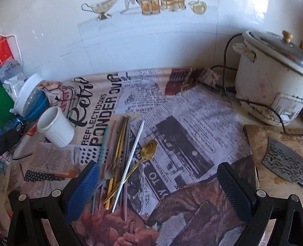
Q: Let me know the depth of the cutting board at (264, 137). Answer in inches. No need to be exact.
A: 10 inches
Q: Let me know the depth of point (202, 45). Answer in inches. No need to be exact.
A: 15 inches
Q: For the log: distance between the cutting board at (264, 137) and point (202, 214)? Answer in inches. No need to be exact.
A: 9 inches
Q: What's the 3D distance point (268, 68) to point (188, 103)? Answer in inches. No need to be exact.
A: 10 inches
Q: Estimate the camera's range to point (268, 68). Answer in inches. No need to be exact.
A: 8 inches
Q: Distance of point (202, 214) from the lens? Answer in inches. No need to be exact.
A: 8 inches
Q: For this image, is the camera closer to point (81, 134) or not, when compared with point (272, 161)? Answer yes or no.
A: No
Q: Is point (185, 198) nearer the camera than point (188, 103), or is it the reverse?
A: Point (185, 198)
